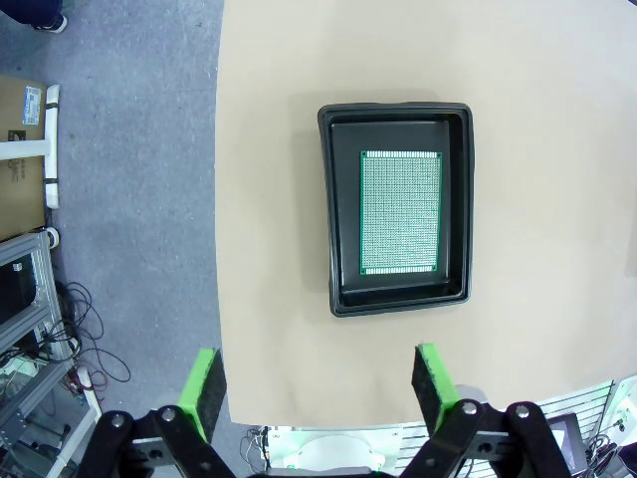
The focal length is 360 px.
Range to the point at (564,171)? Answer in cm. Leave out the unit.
33.4
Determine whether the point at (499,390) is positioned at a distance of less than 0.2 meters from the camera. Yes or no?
No.
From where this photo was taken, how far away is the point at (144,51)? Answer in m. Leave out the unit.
1.048
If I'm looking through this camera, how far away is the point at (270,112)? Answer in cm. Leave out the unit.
30.9
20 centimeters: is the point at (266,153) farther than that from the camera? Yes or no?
Yes.
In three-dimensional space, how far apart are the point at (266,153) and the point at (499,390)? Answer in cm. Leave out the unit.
40.6
